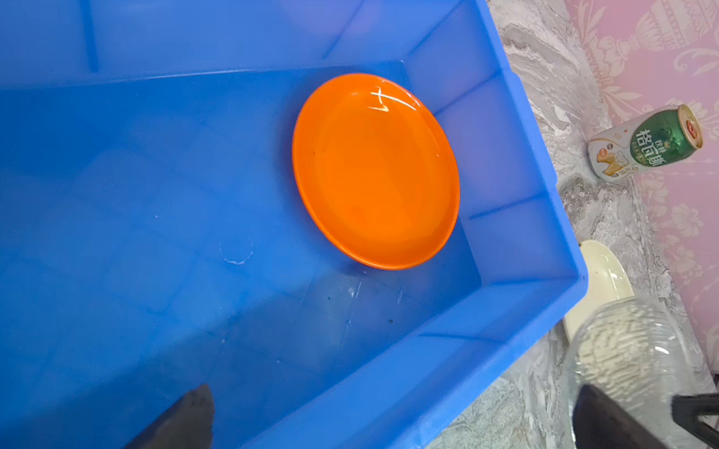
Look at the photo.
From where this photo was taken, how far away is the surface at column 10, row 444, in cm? 18.9 cm
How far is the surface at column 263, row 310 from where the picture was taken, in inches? 9.8 in
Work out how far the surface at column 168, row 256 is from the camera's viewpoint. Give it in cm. 22.7 cm
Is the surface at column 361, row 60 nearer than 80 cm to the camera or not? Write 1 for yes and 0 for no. 1
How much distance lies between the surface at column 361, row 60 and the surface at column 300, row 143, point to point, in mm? 107 mm
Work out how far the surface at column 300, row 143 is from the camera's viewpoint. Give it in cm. 26.1 cm
